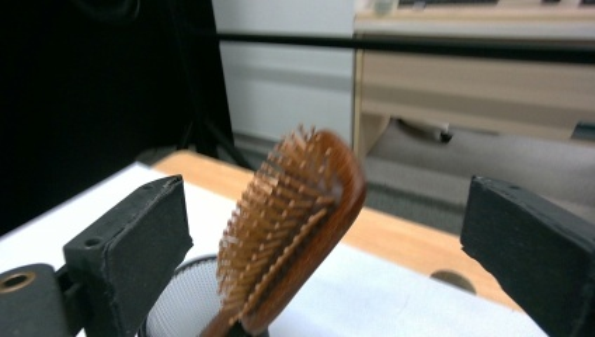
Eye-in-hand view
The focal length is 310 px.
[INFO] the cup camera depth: 23.4 cm
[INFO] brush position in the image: (295, 225)
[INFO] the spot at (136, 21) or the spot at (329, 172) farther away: The spot at (136, 21)
